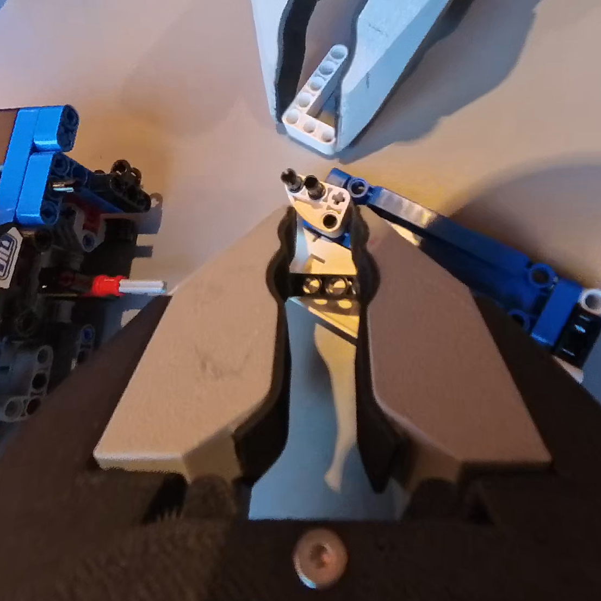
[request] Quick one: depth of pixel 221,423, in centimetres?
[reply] Approximately 7.2 cm
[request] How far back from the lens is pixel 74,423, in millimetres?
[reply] Approximately 73 mm
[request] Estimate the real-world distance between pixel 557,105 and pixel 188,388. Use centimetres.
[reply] Approximately 15.5 cm
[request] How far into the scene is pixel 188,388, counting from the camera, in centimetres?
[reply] Approximately 7.8 cm
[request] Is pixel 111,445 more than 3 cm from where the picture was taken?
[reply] Yes
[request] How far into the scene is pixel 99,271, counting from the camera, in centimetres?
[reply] Approximately 17.5 cm
